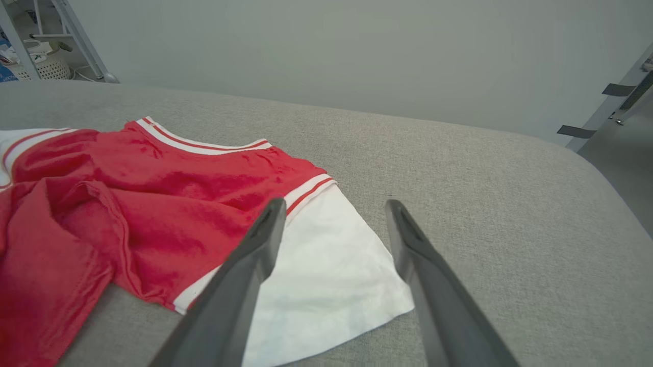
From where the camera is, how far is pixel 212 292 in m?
0.07

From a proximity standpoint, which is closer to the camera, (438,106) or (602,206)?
(602,206)

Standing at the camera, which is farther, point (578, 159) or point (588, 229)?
point (578, 159)

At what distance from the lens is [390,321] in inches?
6.50

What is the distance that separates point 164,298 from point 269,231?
127mm

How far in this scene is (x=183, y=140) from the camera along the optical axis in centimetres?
27.4

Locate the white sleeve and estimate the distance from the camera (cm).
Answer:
(316, 274), 18.0 cm

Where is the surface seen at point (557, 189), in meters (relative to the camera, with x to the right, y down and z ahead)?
(0.251, 0.008, 0.263)

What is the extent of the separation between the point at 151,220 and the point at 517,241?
298 millimetres

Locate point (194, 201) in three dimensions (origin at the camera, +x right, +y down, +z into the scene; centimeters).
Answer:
(-10.4, 1.5, 19.8)

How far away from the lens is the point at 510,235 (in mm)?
216

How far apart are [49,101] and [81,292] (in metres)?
0.38

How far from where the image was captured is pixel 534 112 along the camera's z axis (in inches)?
18.38

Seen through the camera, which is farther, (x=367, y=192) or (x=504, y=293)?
(x=367, y=192)

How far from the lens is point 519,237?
215 mm

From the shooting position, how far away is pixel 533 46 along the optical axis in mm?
392

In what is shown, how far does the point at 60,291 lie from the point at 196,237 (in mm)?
83

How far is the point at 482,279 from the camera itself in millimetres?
187
